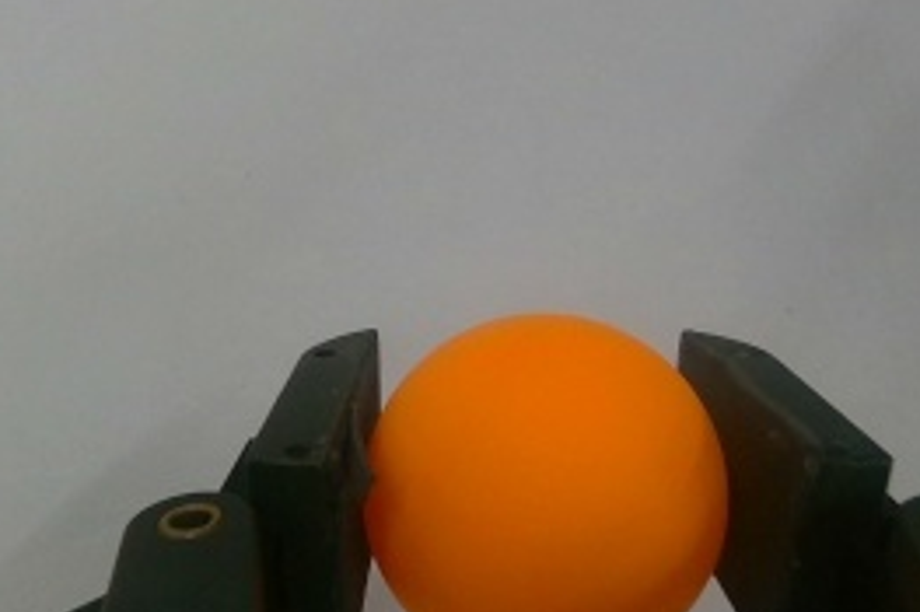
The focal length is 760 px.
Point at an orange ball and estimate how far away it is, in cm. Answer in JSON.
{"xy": [547, 512], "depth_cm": 8.0}
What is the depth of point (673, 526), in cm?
8.3
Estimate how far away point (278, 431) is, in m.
0.081
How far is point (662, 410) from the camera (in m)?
0.087
